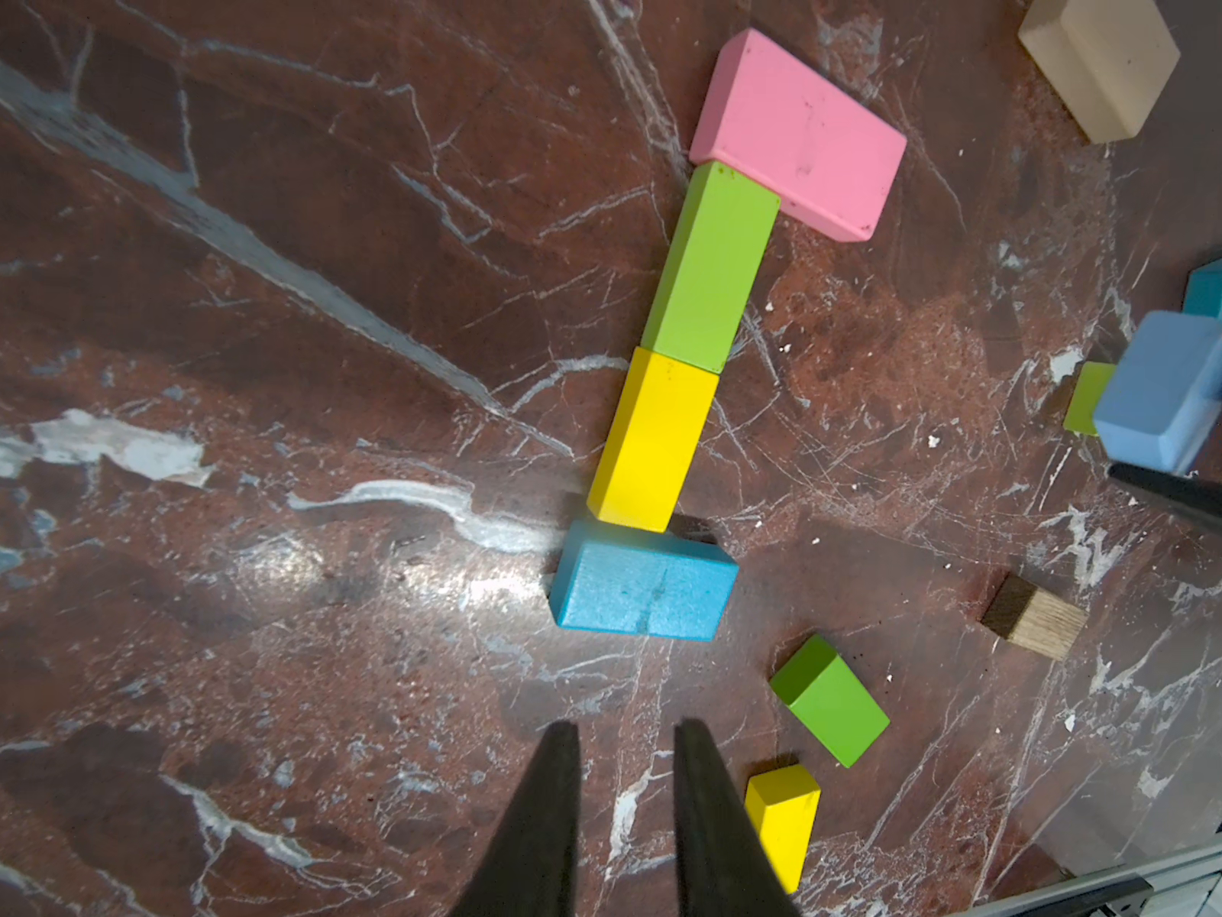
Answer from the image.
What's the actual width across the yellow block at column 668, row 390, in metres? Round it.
0.03 metres wide.
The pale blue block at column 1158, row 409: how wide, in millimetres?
Roughly 30 millimetres.
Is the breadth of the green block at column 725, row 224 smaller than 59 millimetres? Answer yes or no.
Yes.
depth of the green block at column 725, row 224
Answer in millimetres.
It's about 144 millimetres away.
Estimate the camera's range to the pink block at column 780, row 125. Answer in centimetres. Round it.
About 14 centimetres.
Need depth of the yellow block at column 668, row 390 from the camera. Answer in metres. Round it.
0.15 metres from the camera.
